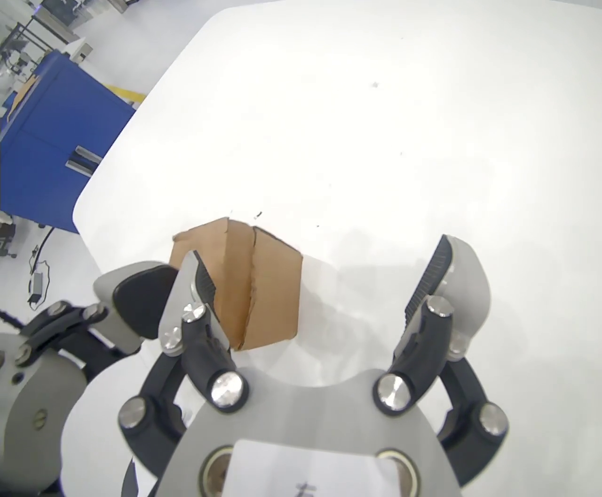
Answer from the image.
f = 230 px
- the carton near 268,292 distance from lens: 7.0 inches
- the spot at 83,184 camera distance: 34.5 inches
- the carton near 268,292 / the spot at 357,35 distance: 14.4 inches
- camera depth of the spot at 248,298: 6.3 inches
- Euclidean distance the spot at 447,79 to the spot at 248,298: 11.7 inches
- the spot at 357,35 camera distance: 12.1 inches
